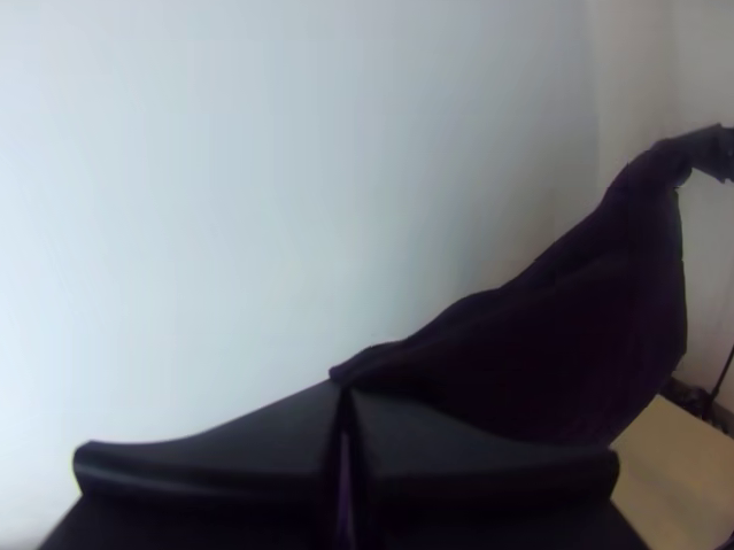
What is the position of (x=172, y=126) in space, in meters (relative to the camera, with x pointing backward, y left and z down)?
(-0.434, 0.242, -0.190)

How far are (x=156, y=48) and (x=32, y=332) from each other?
0.42 meters

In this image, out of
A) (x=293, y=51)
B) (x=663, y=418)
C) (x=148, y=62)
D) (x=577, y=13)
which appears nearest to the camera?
(x=148, y=62)

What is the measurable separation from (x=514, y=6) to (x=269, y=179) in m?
0.63

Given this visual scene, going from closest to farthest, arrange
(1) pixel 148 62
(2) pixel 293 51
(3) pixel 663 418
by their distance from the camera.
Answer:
(1) pixel 148 62
(2) pixel 293 51
(3) pixel 663 418

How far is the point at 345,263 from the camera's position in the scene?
62.6cm

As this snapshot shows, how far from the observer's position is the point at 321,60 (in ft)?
1.65

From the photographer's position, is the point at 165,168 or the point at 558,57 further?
the point at 558,57

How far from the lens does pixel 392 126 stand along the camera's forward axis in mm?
594

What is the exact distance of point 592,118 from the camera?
2.894ft

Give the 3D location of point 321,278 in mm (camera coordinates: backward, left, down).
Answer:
(-612, 71, 5)

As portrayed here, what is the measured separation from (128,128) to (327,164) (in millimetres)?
285

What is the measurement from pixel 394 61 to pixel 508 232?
43.5cm

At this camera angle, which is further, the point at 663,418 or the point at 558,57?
the point at 558,57

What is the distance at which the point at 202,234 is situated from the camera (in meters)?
0.49

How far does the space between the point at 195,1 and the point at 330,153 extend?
0.30 m

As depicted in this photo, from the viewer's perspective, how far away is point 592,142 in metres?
0.91

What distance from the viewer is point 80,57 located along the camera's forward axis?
0.34m

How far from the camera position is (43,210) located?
14.61 inches

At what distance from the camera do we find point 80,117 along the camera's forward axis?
36.7 cm

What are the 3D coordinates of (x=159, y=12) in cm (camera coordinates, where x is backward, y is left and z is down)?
(-37.4, 25.9, -34.2)

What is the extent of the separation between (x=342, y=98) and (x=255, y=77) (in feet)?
0.44

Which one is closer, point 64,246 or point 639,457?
point 64,246
